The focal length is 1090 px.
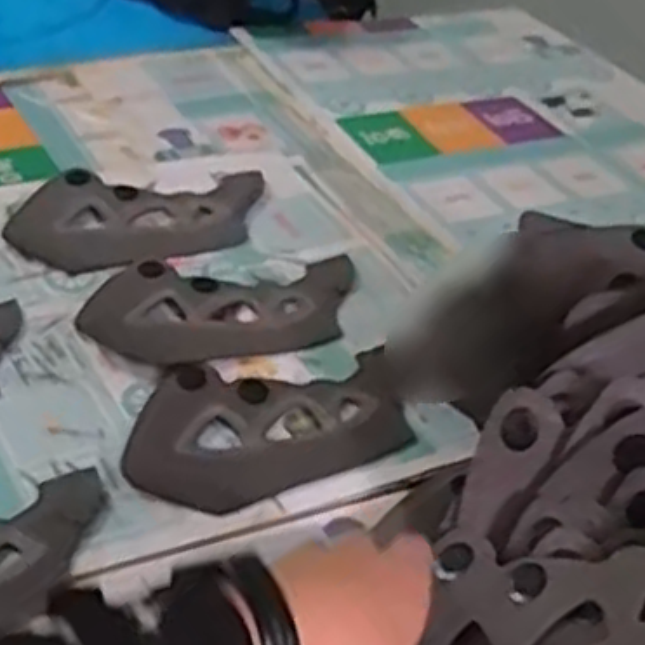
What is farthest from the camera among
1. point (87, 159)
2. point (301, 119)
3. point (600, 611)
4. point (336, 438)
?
point (301, 119)

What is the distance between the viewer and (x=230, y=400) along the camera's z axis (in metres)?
0.720

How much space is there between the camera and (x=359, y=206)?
0.984m

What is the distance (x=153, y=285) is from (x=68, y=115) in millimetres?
296

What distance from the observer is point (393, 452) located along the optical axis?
0.708 m

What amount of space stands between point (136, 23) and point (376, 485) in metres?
0.765

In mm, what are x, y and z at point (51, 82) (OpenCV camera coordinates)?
(-267, -236, 1069)

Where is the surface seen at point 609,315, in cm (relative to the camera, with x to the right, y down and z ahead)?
(16.3, -0.3, 65.9)

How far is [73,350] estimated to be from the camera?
2.427 feet

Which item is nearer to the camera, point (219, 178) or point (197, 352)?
point (197, 352)

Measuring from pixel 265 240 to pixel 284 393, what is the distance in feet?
0.642

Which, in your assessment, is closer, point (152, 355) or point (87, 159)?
point (152, 355)

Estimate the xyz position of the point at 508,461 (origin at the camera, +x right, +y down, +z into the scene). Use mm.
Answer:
(102, 78, 622)

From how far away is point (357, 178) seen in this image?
1031mm

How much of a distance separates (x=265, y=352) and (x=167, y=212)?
0.615 feet

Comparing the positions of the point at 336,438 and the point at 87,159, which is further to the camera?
the point at 87,159

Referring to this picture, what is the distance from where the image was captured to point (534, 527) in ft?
1.985

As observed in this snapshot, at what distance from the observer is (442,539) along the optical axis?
620 mm

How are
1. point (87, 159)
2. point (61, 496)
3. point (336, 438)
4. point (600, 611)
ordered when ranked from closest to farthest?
point (600, 611) → point (61, 496) → point (336, 438) → point (87, 159)

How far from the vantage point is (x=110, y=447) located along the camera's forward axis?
66.7 cm

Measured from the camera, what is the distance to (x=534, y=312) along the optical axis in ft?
2.472

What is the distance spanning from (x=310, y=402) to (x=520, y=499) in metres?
0.175

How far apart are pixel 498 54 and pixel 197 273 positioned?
60.4 cm
